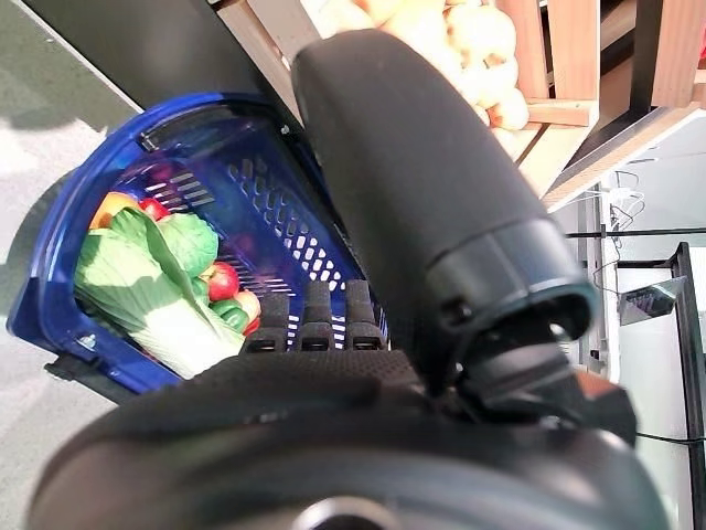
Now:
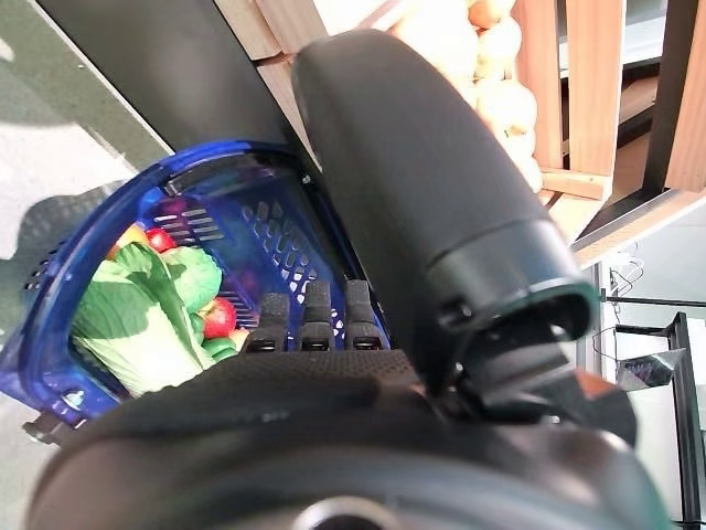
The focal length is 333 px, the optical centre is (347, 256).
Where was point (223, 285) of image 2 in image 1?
[221, 249]
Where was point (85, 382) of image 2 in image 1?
[96, 328]
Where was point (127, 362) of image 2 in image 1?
[135, 319]
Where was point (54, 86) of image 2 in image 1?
[26, 64]
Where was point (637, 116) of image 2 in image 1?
[623, 37]
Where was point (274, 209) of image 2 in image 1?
[258, 165]
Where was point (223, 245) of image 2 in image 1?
[215, 208]
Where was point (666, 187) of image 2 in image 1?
[653, 105]
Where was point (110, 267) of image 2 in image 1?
[107, 234]
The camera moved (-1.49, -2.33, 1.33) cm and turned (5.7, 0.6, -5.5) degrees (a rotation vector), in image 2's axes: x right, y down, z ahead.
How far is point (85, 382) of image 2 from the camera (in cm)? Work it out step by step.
Match in image 1: (96, 328)
Lens distortion: small
Corrected for the turn = (96, 328) rotated by (-5.7, -0.6, 5.5) degrees = (77, 339)
Disparity in y = 339 - 382 = -43 px
Pixels from centre = 339 - 256 = 83 px
Depth = (focal length · move down - pixels from centre · move ahead) / disparity = (333 · (-2.33) - 83 · 1.33) / (-43) = (-775.89 - 110.39) / (-43) = -886.28 / (-43) = 20.6 cm
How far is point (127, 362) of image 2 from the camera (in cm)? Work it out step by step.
Match in image 1: (135, 319)
Lens distortion: small
Corrected for the turn = (135, 319) rotated by (-5.7, -0.6, 5.5) degrees = (119, 333)
Disparity in y = 333 - 362 = -29 px
Pixels from centre = 333 - 256 = 77 px
Depth = (focal length · move down - pixels from centre · move ahead) / disparity = (333 · (-2.33) - 77 · 1.33) / (-29) = (-775.89 - 102.41) / (-29) = -878.3 / (-29) = 30.3 cm
